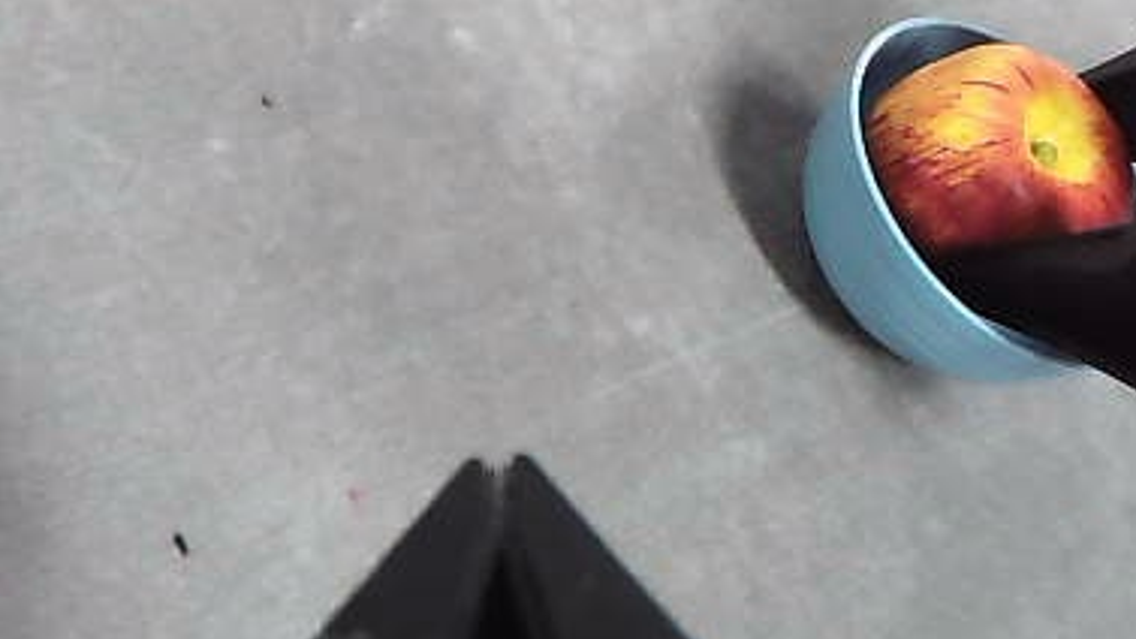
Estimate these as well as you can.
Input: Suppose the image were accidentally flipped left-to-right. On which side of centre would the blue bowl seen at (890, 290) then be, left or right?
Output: left
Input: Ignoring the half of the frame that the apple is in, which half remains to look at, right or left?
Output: left
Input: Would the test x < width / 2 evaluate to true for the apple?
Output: no
